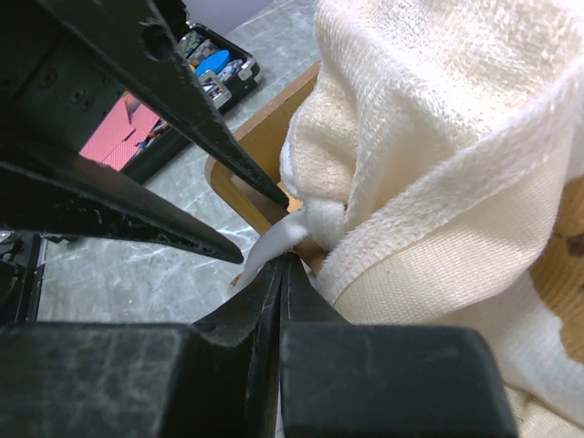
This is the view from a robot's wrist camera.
The spot at x=375, y=158 nearer to the lens than the spot at x=195, y=160?
(A) No
(B) Yes

B

The spot at x=162, y=203 nearer to the lens than the spot at x=250, y=99?
(A) No
(B) Yes

B

The spot at x=83, y=324 nearer to the lens than the spot at x=29, y=96?
(A) No
(B) Yes

B

How far does the camera sit from the spot at x=383, y=110?
(A) 0.8 in
(B) 0.4 in
(C) 3.3 in
(D) 1.7 in

C

How far would I have to move to get from the spot at x=375, y=158 to the spot at x=83, y=324 in a straight line?
(A) 2.9 in
(B) 4.2 in
(C) 6.2 in

A

